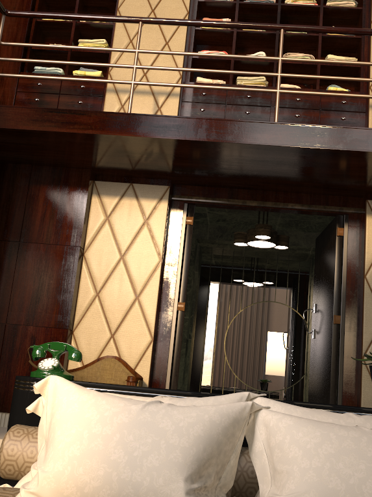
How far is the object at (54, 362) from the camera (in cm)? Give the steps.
Endpoints: (29, 356), (82, 356)
True size ≈ 19.0 cm
Size in the image = 82 − 29 = 53 px
Focal length ≈ 580 px
Distance = focal length × true size / size in the image = 580 × 19.0 / 53 = 207.9 cm
